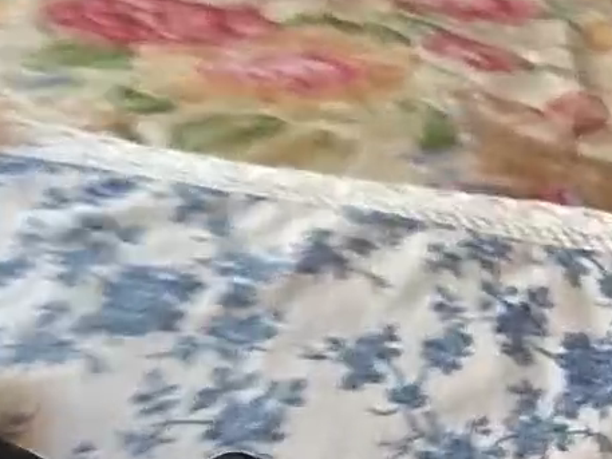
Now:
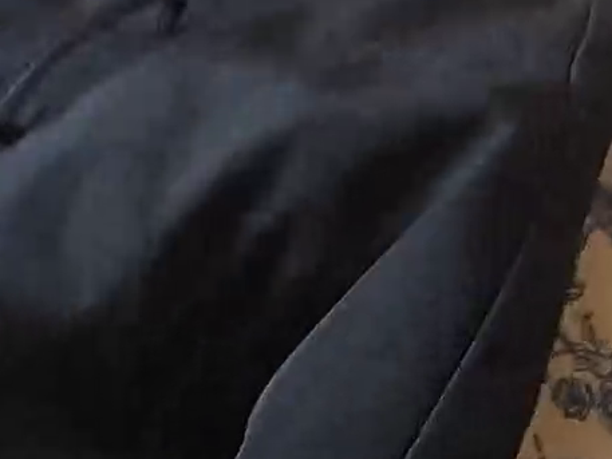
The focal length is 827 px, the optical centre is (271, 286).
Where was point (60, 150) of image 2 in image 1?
out of view
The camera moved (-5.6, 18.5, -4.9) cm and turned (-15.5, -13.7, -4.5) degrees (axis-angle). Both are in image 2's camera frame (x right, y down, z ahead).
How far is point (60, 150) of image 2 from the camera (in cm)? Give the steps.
Match in image 1: out of view, so can't triangulate
Depth ≈ 17.6 cm
